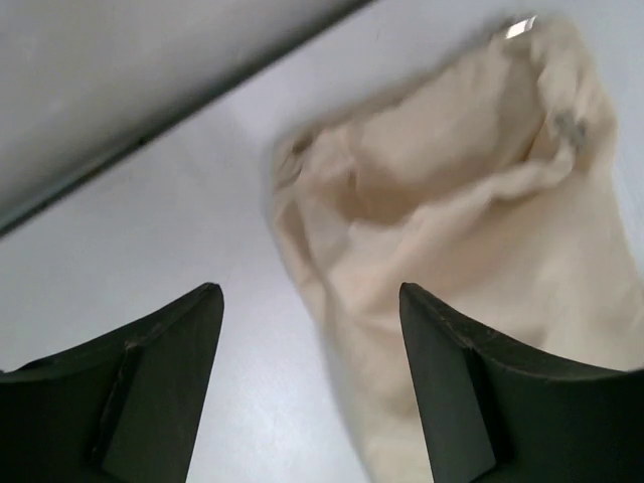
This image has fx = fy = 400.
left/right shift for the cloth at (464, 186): 9.8 centimeters right.
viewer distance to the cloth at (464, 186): 25.9 centimeters.
